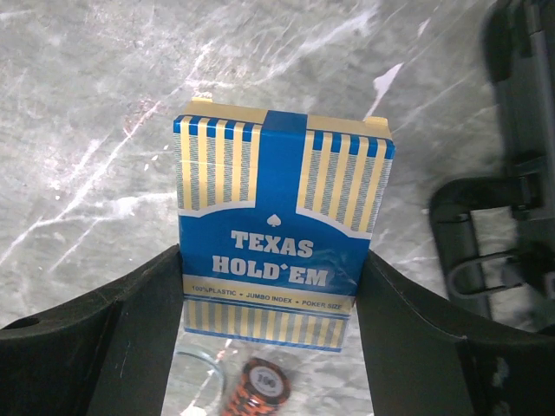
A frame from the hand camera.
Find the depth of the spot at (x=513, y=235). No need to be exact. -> The range from the camera to the spot at (x=513, y=235) is 25 centimeters.
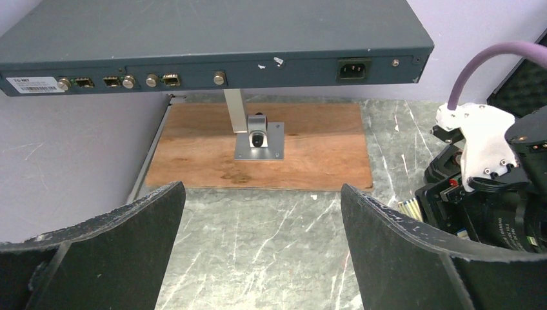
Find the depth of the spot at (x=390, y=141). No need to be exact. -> The range from the camera to the spot at (x=390, y=141) is 59 centimeters.
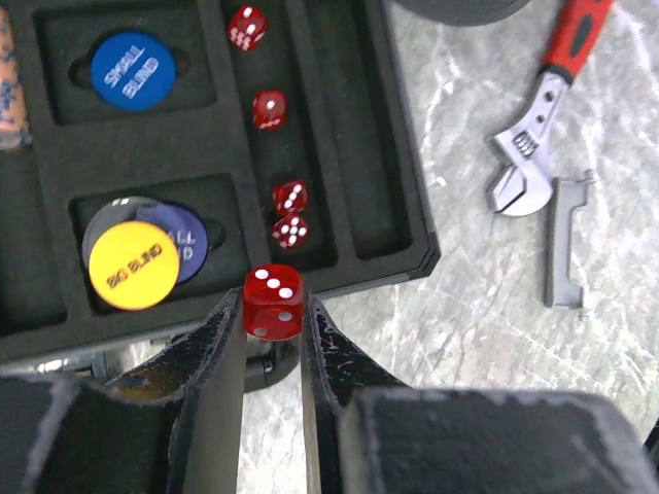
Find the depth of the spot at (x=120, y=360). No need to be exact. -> The range from the camera to the spot at (x=120, y=360) is 27 centimeters.
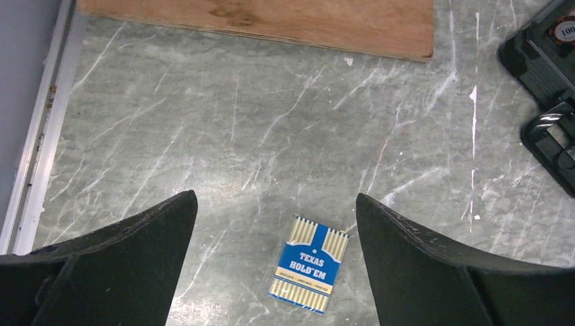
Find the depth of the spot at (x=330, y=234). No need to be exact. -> The range from the camera to the spot at (x=330, y=234) is 33 centimeters.
